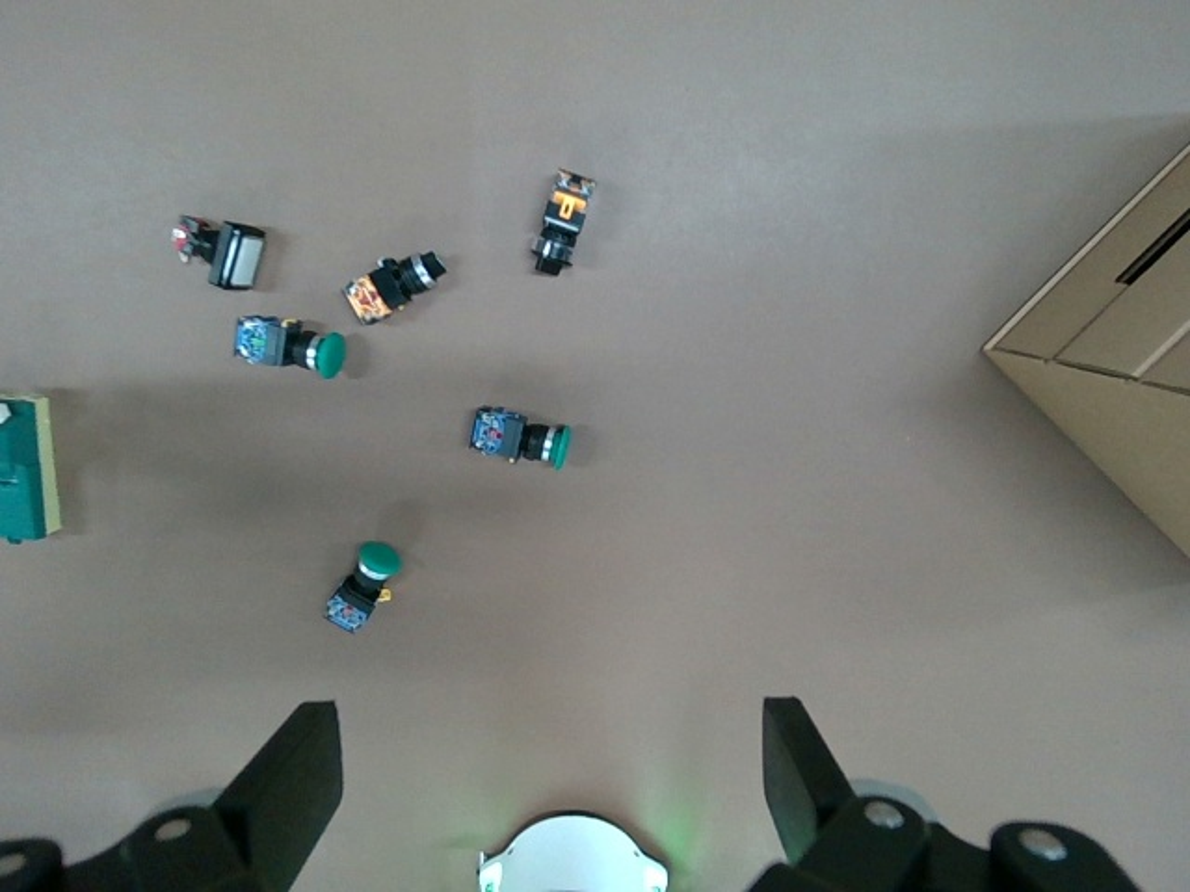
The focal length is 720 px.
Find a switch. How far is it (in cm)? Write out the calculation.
Pixel: (28, 471)
Edge pixels: (31, 396), (31, 539)
Size in pixels = 539 - 396 = 143 px
Actual size ≈ 12.2 cm
Distance from the camera = focal length · actual size / size in pixels = 720 · 12.2 / 143 = 61.4 cm
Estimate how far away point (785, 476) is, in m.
0.623
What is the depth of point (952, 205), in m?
0.565
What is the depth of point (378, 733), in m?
0.690
